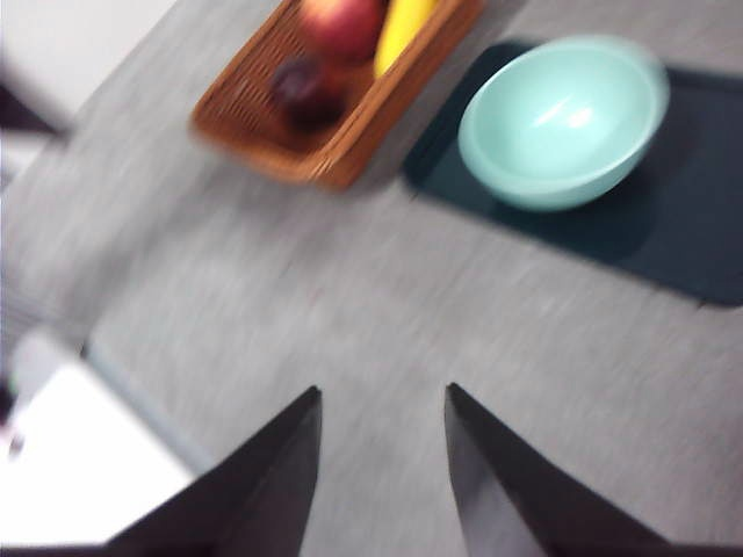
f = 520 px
### What is the projected distance from the fingertips to the bowl at pixel (563, 122) along the approach direction?
A) 2.5 in B) 11.8 in C) 5.4 in D) 25.9 in
B

### Report the horizontal and vertical correction that brings the gripper in line with the bowl at pixel (563, 122).
A) left by 5.3 in, up by 1.5 in B) right by 5.3 in, up by 1.5 in C) left by 5.3 in, down by 1.5 in D) right by 5.3 in, down by 1.5 in
B

### Along the gripper's pointing direction, how far is the fingertip plane from the dark tray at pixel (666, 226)?
A) 27.4 in B) 15.2 in C) 8.5 in
C

